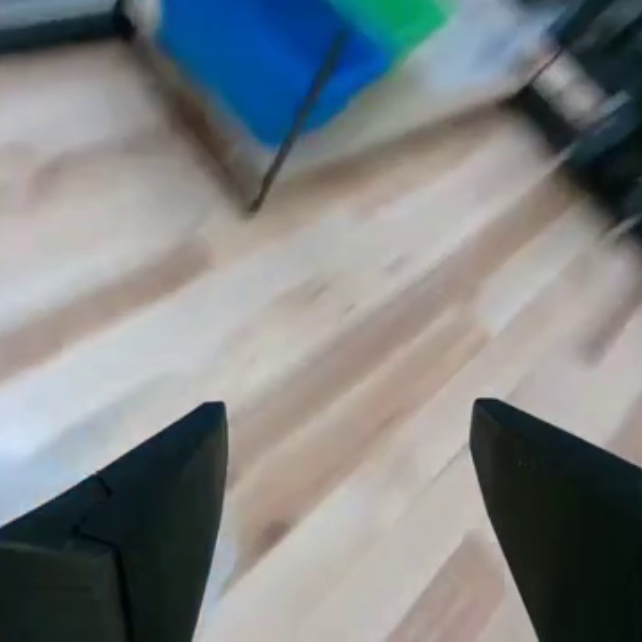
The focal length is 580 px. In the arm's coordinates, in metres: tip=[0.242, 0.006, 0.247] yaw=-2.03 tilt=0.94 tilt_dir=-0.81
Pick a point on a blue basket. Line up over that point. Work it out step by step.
Blue basket: pixel (248, 45)
Where the gripper would land: (114, 571)
Gap right in the picture ≈ 0.020 m
Gap up in the picture ≈ 0.311 m
Picture right, in the arm's axes = (cos(yaw), sin(yaw)) = (cos(-2.03), sin(-2.03)) = (-0.443, -0.896)
Picture up, in the arm's axes = (-sin(yaw), cos(yaw)) = (0.896, -0.443)
Move = gap right × picture right + gap up × picture up = 0.020 × (-0.443, -0.896) + 0.311 × (0.896, -0.443) = (0.270, -0.156) m
Target = tip + move = (0.242, 0.006) + (0.270, -0.156) = (0.512, -0.150) m
Length of the move = √(0.270² + (-0.156)²) = 0.312 m
Already lined up (within 0.02 m)? 0.312 ≥ 0.02, so no
